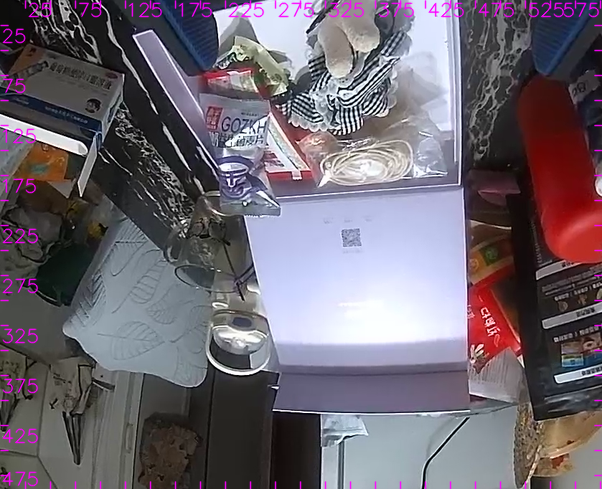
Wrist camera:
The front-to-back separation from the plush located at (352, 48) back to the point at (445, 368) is 202 mm.
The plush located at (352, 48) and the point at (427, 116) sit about 138 mm from each other.
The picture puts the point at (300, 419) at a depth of 3798 mm.
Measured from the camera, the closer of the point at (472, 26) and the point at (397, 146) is the point at (472, 26).
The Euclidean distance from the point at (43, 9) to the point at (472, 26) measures 378 mm.
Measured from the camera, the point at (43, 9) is 311 mm away.
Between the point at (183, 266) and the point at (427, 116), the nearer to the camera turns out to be the point at (427, 116).
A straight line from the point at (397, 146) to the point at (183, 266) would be 287 mm long.
